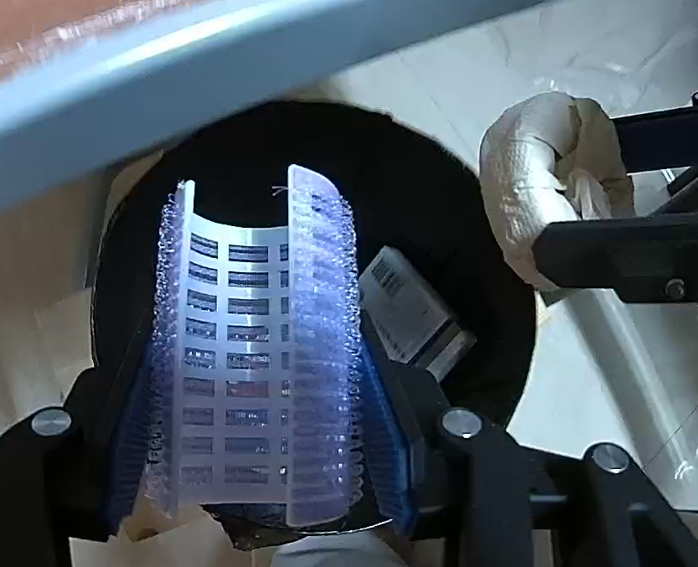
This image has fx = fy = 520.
Prompt: What's the distance to the grey bar located at (242, 61) from the camera position? Use mm. No need to be exact.
Response: 123 mm

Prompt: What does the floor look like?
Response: The floor is pale and looks smooth and slightly shiny.

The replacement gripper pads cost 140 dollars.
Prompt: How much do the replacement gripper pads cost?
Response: The replacement gripper pads cost 140 dollars.

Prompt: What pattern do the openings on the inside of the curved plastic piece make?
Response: They are small rectangular slots arranged in neat rows and columns.

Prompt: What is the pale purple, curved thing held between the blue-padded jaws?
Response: It looks like a plastic hair roller that has been cut open along its length.

Prompt: Looking at this photo, would you say the small carton located at (405, 308) is nearer to the camera than the spot at pixel (612, 215)?
Response: no

Prompt: Is the crumpled paper wad located at (535, 178) more distant from the camera than 60 mm?
Response: yes

